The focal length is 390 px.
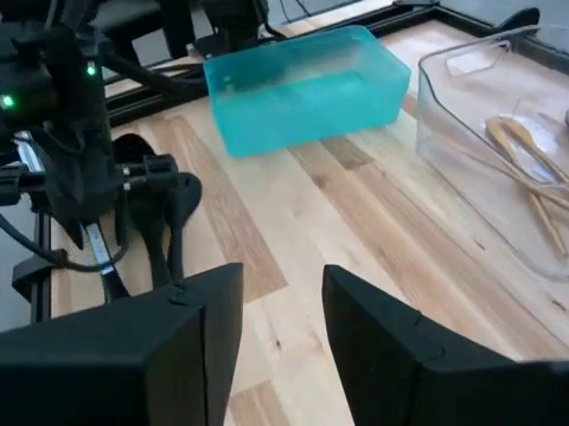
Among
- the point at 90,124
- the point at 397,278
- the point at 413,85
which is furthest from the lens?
the point at 413,85

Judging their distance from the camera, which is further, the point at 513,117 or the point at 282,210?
the point at 513,117

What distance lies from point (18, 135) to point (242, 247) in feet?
0.75

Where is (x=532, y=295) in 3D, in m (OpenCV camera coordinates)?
(0.210, 0.070, 0.346)

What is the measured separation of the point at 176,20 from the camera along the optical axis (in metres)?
0.88

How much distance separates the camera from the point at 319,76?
0.65 m

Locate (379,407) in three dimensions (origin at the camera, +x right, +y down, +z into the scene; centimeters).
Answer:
(1.7, 3.6, 7.2)

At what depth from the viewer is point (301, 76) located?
0.65 metres

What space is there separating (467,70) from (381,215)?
0.33 meters

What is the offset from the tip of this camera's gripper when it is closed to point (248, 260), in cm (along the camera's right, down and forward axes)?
(-3.8, 3.1, 28.8)

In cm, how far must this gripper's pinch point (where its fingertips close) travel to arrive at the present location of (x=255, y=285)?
27.2

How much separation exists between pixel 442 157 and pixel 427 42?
1.064ft

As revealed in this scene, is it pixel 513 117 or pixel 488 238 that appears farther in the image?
pixel 513 117

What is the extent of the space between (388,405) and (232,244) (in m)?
0.35

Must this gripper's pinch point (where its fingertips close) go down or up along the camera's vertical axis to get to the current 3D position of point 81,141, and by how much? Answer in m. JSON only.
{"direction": "up", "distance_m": 0.077}

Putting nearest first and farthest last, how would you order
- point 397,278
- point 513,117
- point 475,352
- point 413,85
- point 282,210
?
point 475,352 → point 397,278 → point 282,210 → point 513,117 → point 413,85

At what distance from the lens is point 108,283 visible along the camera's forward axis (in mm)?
356

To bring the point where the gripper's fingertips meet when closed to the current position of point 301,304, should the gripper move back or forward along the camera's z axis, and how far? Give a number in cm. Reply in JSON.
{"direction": "forward", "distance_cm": 24.7}

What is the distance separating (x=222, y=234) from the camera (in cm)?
42.6

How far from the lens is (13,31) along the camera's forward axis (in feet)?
0.86

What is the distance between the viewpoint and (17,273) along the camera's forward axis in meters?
0.41

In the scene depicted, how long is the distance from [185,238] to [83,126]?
17.0cm

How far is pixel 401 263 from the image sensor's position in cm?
38.0

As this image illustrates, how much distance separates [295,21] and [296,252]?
0.60 metres

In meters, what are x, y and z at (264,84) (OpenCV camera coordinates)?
(-0.034, -0.215, 0.645)

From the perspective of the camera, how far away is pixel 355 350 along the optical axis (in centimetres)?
8.3
